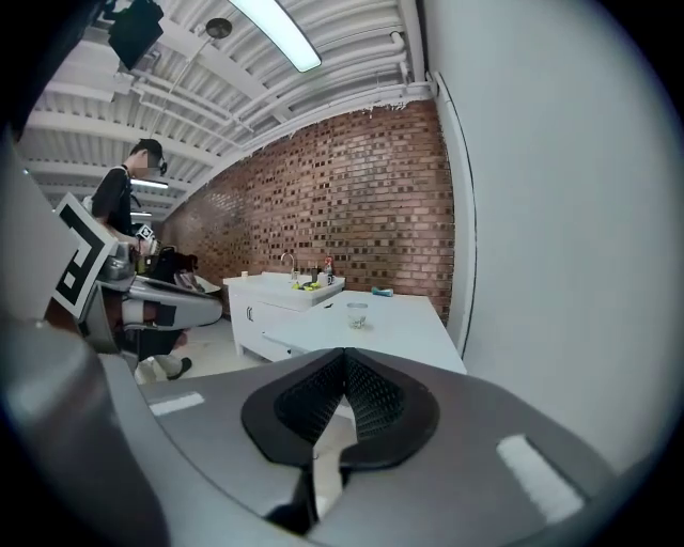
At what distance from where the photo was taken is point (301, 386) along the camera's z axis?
61 millimetres

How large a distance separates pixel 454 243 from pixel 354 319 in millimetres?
964

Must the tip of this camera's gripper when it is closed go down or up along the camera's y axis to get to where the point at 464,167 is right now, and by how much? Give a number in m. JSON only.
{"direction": "up", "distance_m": 0.587}

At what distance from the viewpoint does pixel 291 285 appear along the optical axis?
1.317 metres

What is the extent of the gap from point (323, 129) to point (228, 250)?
2019 mm

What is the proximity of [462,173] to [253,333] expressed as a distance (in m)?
1.903

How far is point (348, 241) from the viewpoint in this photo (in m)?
1.325

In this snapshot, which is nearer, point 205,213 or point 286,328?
point 286,328

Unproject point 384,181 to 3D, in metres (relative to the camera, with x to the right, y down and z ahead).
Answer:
(0.319, -0.715, 1.170)

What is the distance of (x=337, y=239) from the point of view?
4.478ft

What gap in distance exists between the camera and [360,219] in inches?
50.07

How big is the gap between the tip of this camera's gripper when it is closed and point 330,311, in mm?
647

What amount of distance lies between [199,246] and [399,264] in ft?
11.736

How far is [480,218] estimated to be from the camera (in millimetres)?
587

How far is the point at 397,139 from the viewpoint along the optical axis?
1.091 meters

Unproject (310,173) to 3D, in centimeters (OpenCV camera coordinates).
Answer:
(-33.3, -95.5, 142.9)

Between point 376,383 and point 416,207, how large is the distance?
4.152 ft

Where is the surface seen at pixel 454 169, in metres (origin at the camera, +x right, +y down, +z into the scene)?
(0.749, -0.686, 0.857)

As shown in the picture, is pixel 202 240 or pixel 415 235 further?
pixel 202 240

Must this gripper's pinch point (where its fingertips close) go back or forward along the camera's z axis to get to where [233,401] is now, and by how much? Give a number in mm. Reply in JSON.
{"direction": "back", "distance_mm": 67}

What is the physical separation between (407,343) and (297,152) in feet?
6.417

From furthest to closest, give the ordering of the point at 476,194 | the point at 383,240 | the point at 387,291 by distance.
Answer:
the point at 383,240, the point at 387,291, the point at 476,194

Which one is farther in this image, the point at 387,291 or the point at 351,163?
the point at 351,163

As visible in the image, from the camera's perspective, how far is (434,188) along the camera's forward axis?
1.029 m

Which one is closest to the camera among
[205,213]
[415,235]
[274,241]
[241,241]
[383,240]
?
[415,235]

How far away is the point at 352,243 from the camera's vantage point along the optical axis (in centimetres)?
131.5

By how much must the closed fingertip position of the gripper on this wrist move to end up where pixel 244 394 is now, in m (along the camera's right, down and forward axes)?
(-0.030, -0.007, -0.062)
